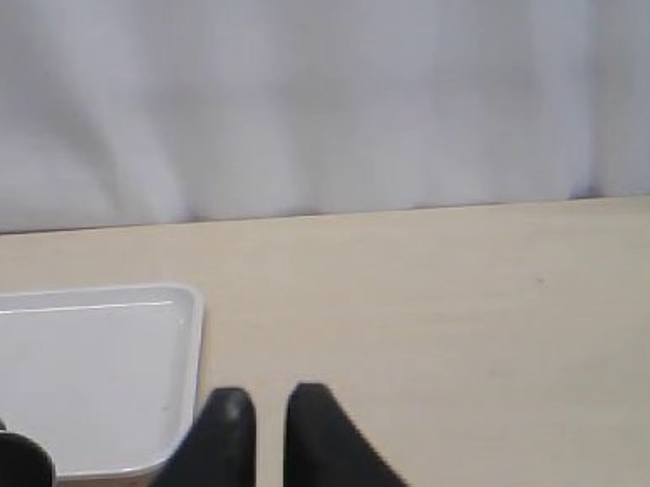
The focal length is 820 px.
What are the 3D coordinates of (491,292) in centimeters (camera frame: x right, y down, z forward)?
(11.9, 3.5, 61.0)

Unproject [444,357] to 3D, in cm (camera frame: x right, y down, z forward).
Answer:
(7.6, 7.3, 53.5)

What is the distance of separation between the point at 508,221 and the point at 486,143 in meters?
0.069

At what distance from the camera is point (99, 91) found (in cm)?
66.6

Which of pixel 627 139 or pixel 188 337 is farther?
pixel 627 139

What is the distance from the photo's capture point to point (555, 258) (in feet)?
2.154

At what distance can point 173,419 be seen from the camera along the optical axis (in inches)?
18.68

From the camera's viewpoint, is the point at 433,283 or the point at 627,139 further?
the point at 627,139

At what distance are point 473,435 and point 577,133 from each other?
34.8 centimetres

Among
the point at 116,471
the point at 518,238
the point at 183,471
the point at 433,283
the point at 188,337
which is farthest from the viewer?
the point at 518,238

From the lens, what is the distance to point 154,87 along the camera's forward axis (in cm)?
66.9

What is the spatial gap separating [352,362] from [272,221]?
0.233 m

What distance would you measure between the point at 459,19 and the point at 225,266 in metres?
0.267

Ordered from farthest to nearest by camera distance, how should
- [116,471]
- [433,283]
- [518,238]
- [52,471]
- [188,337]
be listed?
[518,238] > [433,283] > [188,337] > [116,471] > [52,471]

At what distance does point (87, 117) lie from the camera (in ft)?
2.220

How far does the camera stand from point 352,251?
676mm

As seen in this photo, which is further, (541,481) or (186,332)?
(186,332)

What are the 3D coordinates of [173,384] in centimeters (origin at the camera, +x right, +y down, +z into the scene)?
(-9.5, 8.8, 50.9)

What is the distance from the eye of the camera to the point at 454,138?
2.344 feet

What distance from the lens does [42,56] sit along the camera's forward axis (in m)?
0.648

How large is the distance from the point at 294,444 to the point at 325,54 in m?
0.595

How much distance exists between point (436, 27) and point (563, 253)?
0.202 metres

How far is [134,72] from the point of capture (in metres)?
0.661
